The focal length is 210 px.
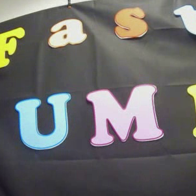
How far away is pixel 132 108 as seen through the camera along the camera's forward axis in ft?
3.36

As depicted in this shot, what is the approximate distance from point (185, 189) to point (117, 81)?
0.70 metres

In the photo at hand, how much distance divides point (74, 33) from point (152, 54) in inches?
20.81

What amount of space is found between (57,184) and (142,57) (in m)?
0.88

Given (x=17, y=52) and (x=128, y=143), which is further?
(x=17, y=52)

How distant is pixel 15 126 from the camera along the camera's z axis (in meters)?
1.12

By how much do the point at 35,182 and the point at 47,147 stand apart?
0.21 metres

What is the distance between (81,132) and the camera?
1.03 m

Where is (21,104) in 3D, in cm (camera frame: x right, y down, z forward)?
(-44.0, 2.9, 117.7)

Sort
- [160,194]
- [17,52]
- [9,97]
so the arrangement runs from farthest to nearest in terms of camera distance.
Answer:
1. [17,52]
2. [9,97]
3. [160,194]

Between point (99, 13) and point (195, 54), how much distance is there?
708 millimetres

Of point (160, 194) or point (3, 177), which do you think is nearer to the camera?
point (160, 194)

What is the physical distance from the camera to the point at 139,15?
128.5cm

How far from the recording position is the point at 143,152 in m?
0.92

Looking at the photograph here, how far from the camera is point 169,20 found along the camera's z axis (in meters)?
1.22

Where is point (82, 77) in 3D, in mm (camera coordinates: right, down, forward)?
(-88, -131, 1168)

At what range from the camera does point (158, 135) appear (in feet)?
3.09

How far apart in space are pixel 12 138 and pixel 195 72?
41.90 inches

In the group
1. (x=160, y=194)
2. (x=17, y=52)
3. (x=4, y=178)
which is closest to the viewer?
(x=160, y=194)

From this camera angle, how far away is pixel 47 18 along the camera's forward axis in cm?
146.2

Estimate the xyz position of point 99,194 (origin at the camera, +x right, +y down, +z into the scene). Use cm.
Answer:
(0.2, 51.2, 88.9)

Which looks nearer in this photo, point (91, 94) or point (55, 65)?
point (91, 94)

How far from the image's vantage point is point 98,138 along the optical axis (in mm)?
997
